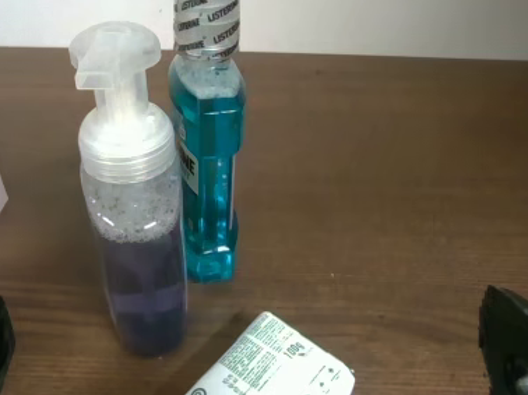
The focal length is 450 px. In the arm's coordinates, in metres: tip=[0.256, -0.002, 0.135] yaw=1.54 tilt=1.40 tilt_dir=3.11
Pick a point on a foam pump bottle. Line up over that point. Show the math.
Foam pump bottle: at (127, 148)
Going straight down, the gripper lands: below the image
Offset right in the image ≈ -0.040 m
Offset up in the image ≈ 0.093 m
Image right, in the arm's axes = (cos(yaw), sin(yaw)) = (cos(1.54), sin(1.54)) = (0.031, 1.000)
Image up, in the arm's axes = (-sin(yaw), cos(yaw)) = (-1.000, 0.031)
Move = offset right × image right + offset up × image up = -0.040 × (0.031, 1.000) + 0.093 × (-1.000, 0.031) = (-0.094, -0.037) m
Goal = tip + move = (0.256, -0.002) + (-0.094, -0.037) = (0.162, -0.039) m
Length of the move = √((-0.094)² + (-0.037)²) = 0.101 m
Lined up already (within 0.02 m)? 0.101 ≥ 0.02, so no
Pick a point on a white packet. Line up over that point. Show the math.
White packet: at (274, 371)
Going straight down, the gripper lands: below the image
Offset right in the image ≈ 0.024 m
Offset up in the image ≈ 0.057 m
Image right, in the arm's axes = (cos(yaw), sin(yaw)) = (cos(1.54), sin(1.54)) = (0.031, 1.000)
Image up, in the arm's axes = (-sin(yaw), cos(yaw)) = (-1.000, 0.031)
Move = offset right × image right + offset up × image up = 0.024 × (0.031, 1.000) + 0.057 × (-1.000, 0.031) = (-0.056, 0.026) m
Goal = tip + move = (0.256, -0.002) + (-0.056, 0.026) = (0.200, 0.024) m
Length of the move = √((-0.056)² + 0.026²) = 0.062 m
Lined up already (within 0.02 m)? 0.062 ≥ 0.02, so no
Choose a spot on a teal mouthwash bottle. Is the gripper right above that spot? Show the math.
Teal mouthwash bottle: at (206, 74)
Going straight down, the gripper lands: below the image
Offset right in the image ≈ -0.011 m
Offset up in the image ≈ 0.140 m
Image right, in the arm's axes = (cos(yaw), sin(yaw)) = (cos(1.54), sin(1.54)) = (0.031, 1.000)
Image up, in the arm's axes = (-sin(yaw), cos(yaw)) = (-1.000, 0.031)
Move = offset right × image right + offset up × image up = -0.011 × (0.031, 1.000) + 0.140 × (-1.000, 0.031) = (-0.140, -0.007) m
Goal = tip + move = (0.256, -0.002) + (-0.140, -0.007) = (0.116, -0.009) m
Length of the move = √((-0.140)² + (-0.007)²) = 0.140 m
Lined up (within 0.02 m)? 0.140 ≥ 0.02, so no
